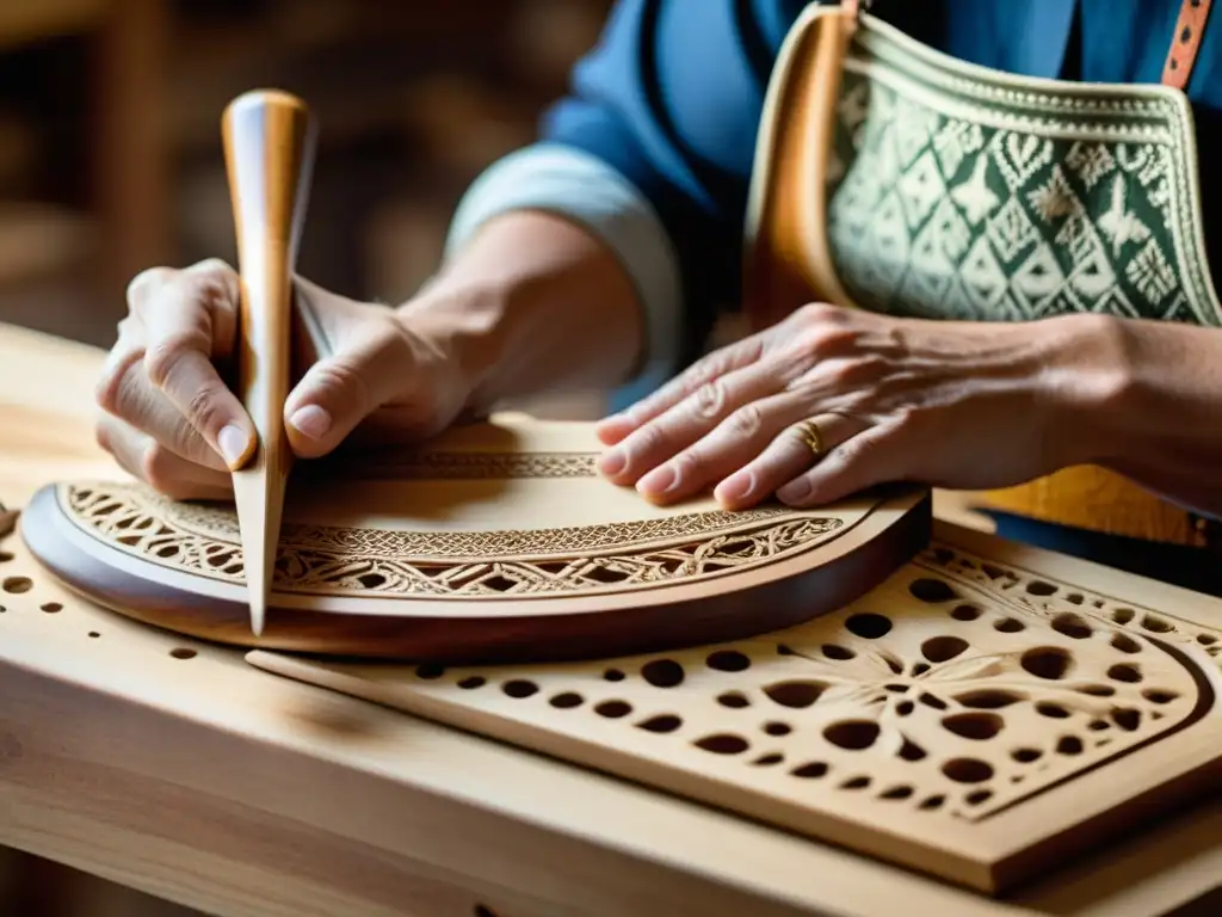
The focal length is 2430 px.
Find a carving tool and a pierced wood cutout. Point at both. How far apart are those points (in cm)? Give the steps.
Carving tool: pixel (265, 307), depth ≈ 83.2 cm
Pierced wood cutout: pixel (474, 555), depth ≈ 75.9 cm
Gap across the image ≈ 11.1 cm
Depth gap = 83.2 − 75.9 = 7.3 cm
Distance = √(gap across the image² + depth gap²) = √(11.1² + 7.3²) = 13.3 cm
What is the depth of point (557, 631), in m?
0.73
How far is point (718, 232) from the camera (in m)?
1.05
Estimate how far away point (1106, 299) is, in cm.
90.4
